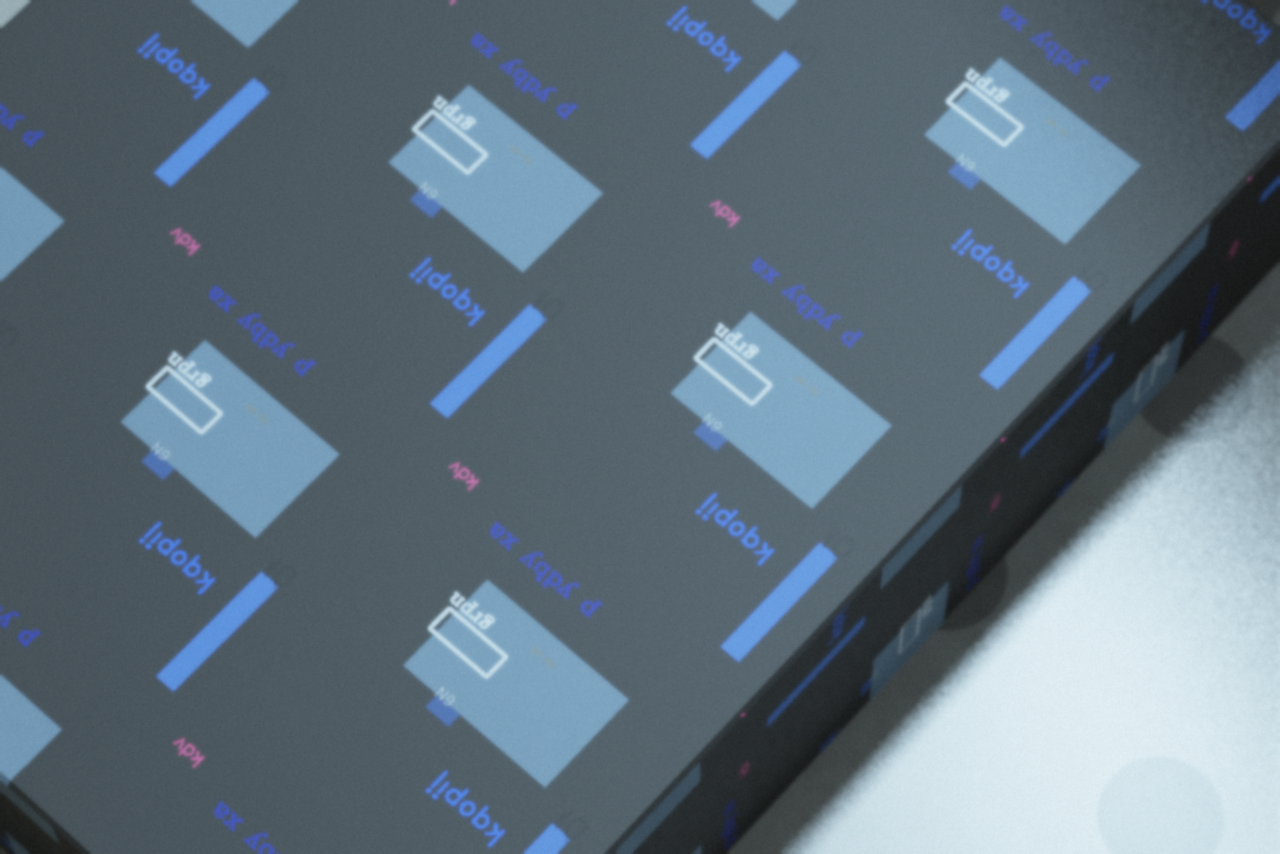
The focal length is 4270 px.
Q1. How far from the camera would you say the surface at (1036, 511) is? [mm] Roughly is fine. Format: JSON
A1. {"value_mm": 661}

Q2. Does the surface at (1090, 706) fall at a range of less than 1000 mm from the camera? Format: JSON
A2. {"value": true}

Q3. Could you estimate how far the surface at (659, 448) is from the camera? [mm] Roughly is fine. Format: JSON
A3. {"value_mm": 612}

Q4. What's the length of the vector from the surface at (681, 241) to the surface at (659, 448)? [mm] Roughly is fine. Format: JSON
A4. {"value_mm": 33}

Q5. Tell me if the surface at (291, 298) is beyond 1000 mm from the camera. Format: JSON
A5. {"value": false}

